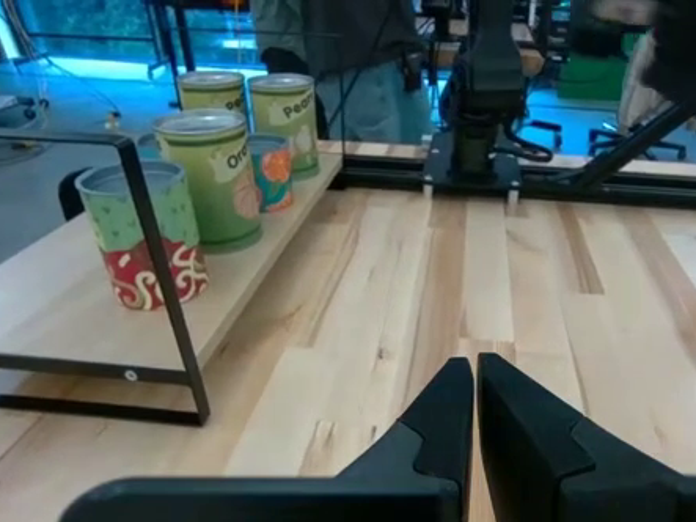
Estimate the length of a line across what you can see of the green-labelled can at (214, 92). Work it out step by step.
Actual size ≈ 5.9 cm
Opposite edges: (180, 90), (244, 94)
Size in pixels = √((244 - 180)² + (94 - 90)²) = 64 px
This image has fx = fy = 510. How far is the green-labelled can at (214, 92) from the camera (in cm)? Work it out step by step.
Depth = focal length · actual size / size in pixels = 510 · 5.9 / 64 = 47.0 cm
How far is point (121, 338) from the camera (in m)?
0.318
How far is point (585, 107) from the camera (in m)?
3.571
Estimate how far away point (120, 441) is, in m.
0.308
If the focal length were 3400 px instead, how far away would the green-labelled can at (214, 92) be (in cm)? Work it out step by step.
Depth = focal length · actual size / size in pixels = 3400 · 5.9 / 64 = 313.4 cm
